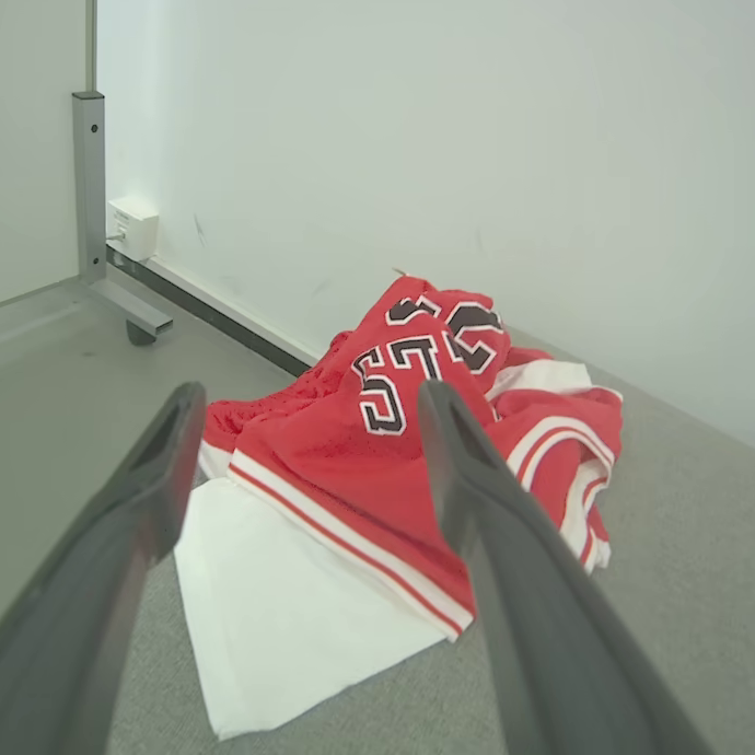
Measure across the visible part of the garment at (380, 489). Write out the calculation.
True span ≈ 19.6 cm
Edge pixels: (318, 364), (454, 638)
Span in the image = sqrt((454 - 318)^2 + (638 - 364)^2) = 306 px
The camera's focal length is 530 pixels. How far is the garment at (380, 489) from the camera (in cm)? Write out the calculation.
Distance = focal length * true span / span in the image = 530 * 19.6 / 306 = 33.9 cm
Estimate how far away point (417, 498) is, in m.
0.28
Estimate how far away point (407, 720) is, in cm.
24.3
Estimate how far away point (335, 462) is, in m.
0.30
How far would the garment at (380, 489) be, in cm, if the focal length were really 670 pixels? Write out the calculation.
Distance = focal length * true span / span in the image = 670 * 19.6 / 306 = 42.9 cm
